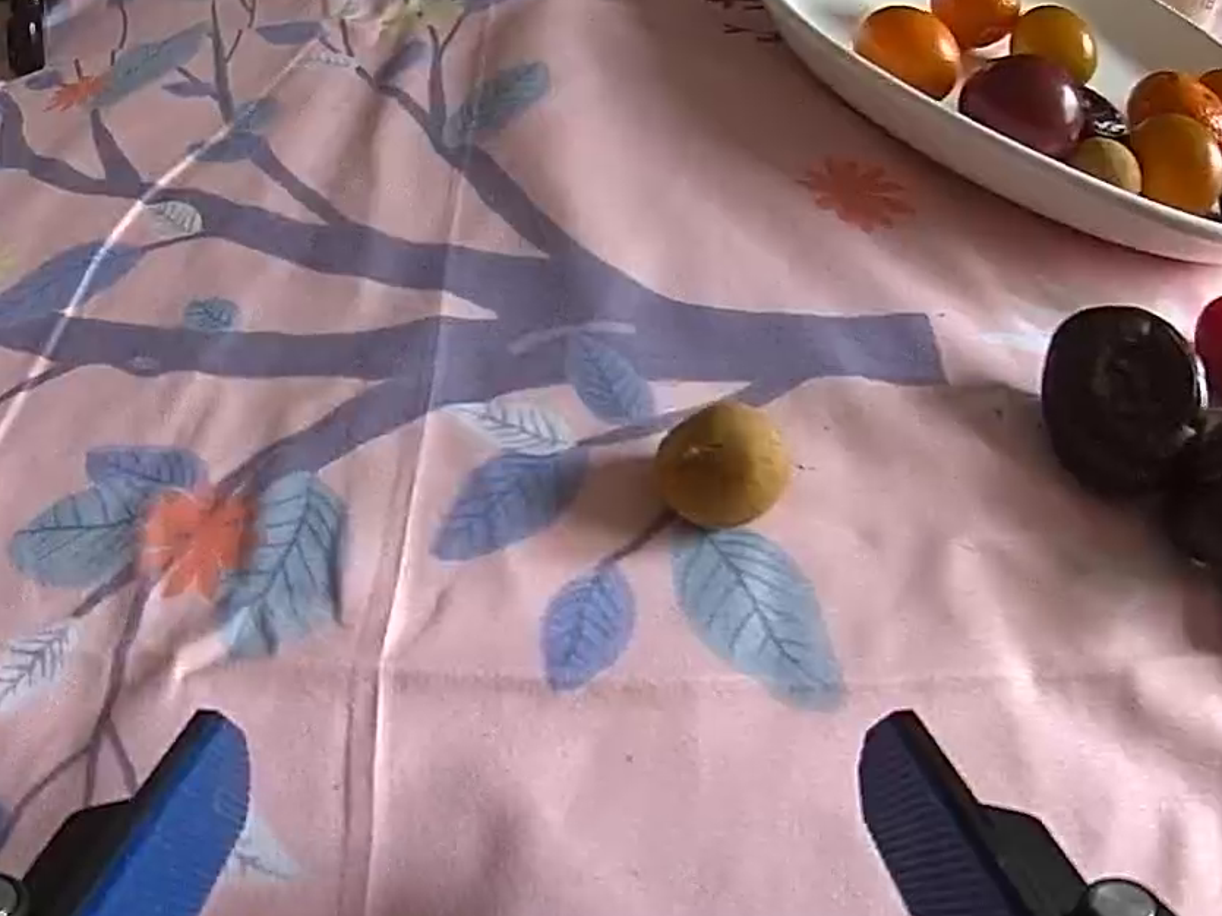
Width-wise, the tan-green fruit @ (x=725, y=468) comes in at 2.6 cm.
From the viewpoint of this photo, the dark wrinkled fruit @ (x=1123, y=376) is 17.7 cm away.
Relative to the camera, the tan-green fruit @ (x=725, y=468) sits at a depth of 16.7 cm.
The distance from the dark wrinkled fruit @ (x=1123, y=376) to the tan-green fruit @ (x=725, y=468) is 10.2 cm.
